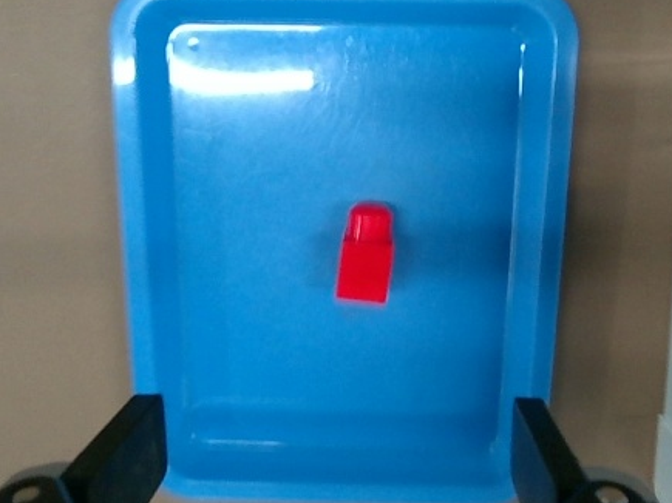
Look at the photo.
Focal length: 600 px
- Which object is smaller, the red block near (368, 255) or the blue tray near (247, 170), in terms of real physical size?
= red block
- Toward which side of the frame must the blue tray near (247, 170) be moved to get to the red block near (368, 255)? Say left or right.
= right
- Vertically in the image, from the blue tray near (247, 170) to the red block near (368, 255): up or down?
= down
